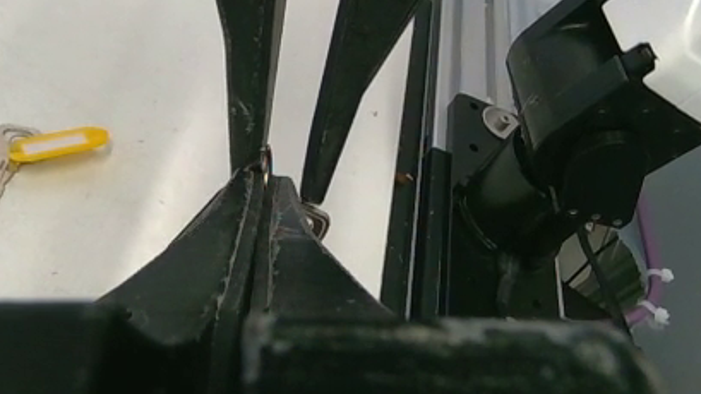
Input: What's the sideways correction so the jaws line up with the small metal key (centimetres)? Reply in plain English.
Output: With respect to the gripper tips, the lateral displacement of the small metal key is 13.8 centimetres to the left.
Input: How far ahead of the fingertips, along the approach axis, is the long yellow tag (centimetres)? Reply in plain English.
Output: The forward offset of the long yellow tag from the gripper's fingertips along the gripper's axis is 11.2 centimetres.
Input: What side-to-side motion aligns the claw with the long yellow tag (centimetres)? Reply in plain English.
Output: The lateral shift required before the jaws line up with the long yellow tag is 10.9 centimetres to the left.
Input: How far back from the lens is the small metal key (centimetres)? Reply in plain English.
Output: Measured from the camera, the small metal key is 33.9 centimetres away.
